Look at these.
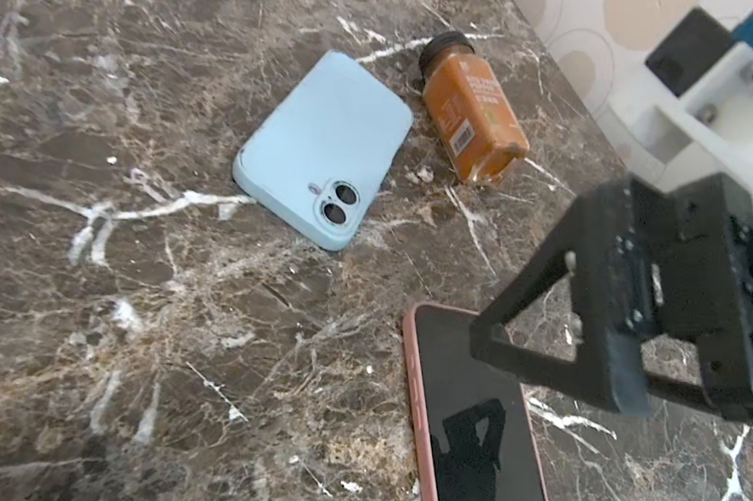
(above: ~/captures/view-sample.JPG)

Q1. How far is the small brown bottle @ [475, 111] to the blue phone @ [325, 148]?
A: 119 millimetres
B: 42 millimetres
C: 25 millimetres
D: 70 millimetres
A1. A: 119 millimetres

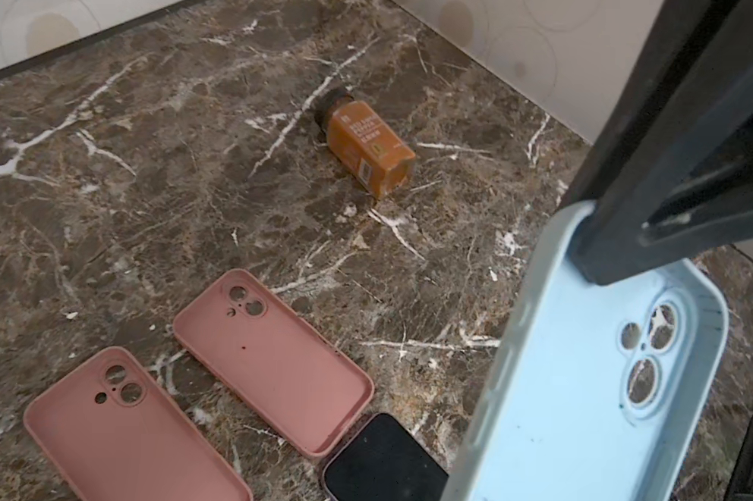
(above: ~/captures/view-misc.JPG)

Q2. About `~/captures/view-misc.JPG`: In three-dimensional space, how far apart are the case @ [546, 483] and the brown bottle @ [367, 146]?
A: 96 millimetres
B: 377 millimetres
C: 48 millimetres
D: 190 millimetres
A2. B: 377 millimetres

